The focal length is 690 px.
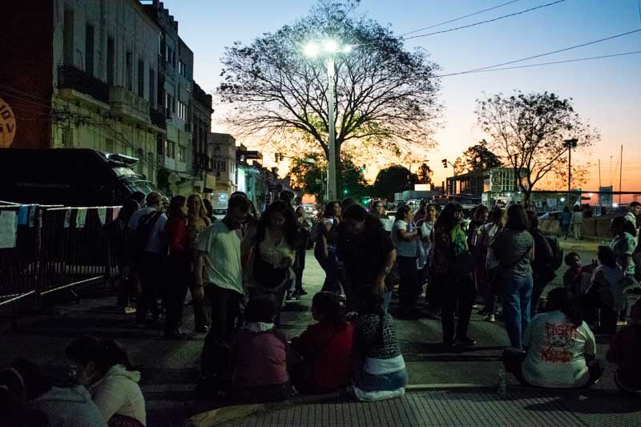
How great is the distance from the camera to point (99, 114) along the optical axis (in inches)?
1237

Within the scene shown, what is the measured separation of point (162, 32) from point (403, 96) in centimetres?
1823

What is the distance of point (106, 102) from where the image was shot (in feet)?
103

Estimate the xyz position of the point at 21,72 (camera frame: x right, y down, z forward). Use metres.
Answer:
(-11.63, -5.48, 26.83)

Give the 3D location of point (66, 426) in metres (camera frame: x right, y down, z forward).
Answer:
(-1.14, 0.95, 3.09)

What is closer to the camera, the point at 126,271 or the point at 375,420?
the point at 375,420

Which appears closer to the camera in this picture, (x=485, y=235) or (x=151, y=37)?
(x=485, y=235)

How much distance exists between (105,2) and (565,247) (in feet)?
77.3

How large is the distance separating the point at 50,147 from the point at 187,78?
27689 millimetres

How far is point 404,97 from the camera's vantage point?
35.6 m

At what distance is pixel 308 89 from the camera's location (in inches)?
1419

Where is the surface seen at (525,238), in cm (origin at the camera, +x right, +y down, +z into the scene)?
(227, 28, 766)

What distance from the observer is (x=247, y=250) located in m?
7.05

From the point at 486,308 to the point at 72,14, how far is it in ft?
78.1

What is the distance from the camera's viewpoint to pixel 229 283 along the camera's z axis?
6793mm

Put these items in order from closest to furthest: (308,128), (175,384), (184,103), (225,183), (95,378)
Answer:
(95,378) < (175,384) < (308,128) < (184,103) < (225,183)

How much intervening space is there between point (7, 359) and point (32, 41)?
886 inches

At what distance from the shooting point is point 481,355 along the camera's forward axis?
7.96m

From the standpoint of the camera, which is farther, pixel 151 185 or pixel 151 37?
pixel 151 37

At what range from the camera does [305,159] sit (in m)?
40.4

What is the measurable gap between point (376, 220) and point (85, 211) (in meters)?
7.05

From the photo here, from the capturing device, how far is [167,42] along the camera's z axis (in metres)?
46.3

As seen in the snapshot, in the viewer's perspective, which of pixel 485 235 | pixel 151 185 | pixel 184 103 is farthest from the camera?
pixel 184 103
